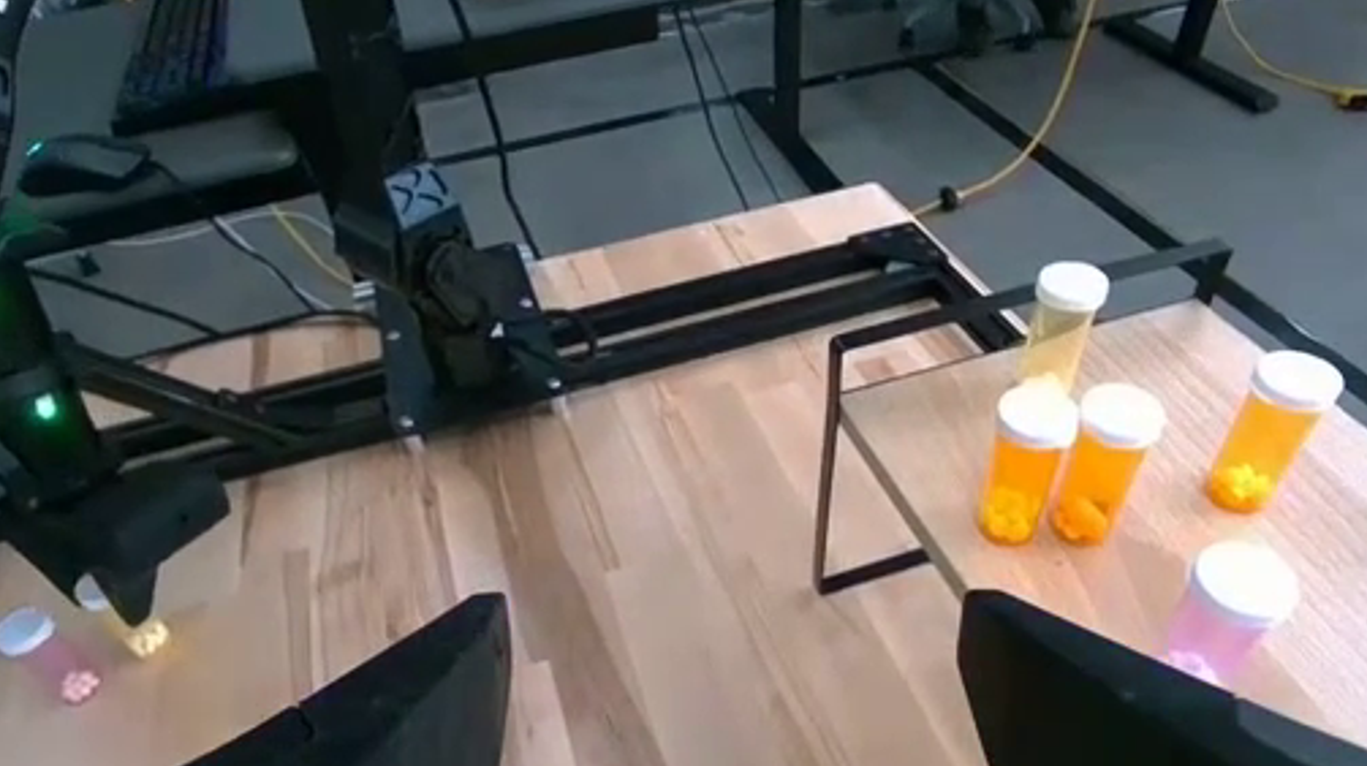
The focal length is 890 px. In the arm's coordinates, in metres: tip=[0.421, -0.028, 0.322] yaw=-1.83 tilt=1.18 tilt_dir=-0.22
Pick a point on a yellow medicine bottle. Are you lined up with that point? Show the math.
Yellow medicine bottle: at (1036, 408)
Going straight down, the gripper lands: below the picture
Gap right in the picture: about 0.108 m
Gap up in the picture: about 0.171 m
Picture right, in the arm's axes = (cos(yaw), sin(yaw)) = (cos(-1.83), sin(-1.83)) = (-0.256, -0.967)
Picture up, in the arm's axes = (-sin(yaw), cos(yaw)) = (0.967, -0.256)
Move = gap right * picture right + gap up * picture up = 0.108 * (-0.256, -0.967) + 0.171 * (0.967, -0.256) = (0.138, -0.148) m
New position = tip + move = (0.421, -0.028) + (0.138, -0.148) = (0.559, -0.176) m
Length of the move = sqrt(0.138^2 + (-0.148)^2) = 0.202 m
Lined up (within 0.02 m)? 0.202 >= 0.02, so no
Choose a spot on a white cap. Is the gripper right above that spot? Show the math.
White cap: at (1294, 378)
Going straight down, the gripper lands: below the picture
Gap right in the picture: about 0.200 m
Gap up in the picture: about 0.180 m
Picture right, in the arm's axes = (cos(yaw), sin(yaw)) = (cos(-1.83), sin(-1.83)) = (-0.256, -0.967)
Picture up, in the arm's axes = (-sin(yaw), cos(yaw)) = (0.967, -0.256)
Move = gap right * picture right + gap up * picture up = 0.200 * (-0.256, -0.967) + 0.180 * (0.967, -0.256) = (0.123, -0.239) m
New position = tip + move = (0.421, -0.028) + (0.123, -0.239) = (0.544, -0.267) m
Length of the move = sqrt(0.123^2 + (-0.239)^2) = 0.269 m
Lined up (within 0.02 m)? 0.269 >= 0.02, so no
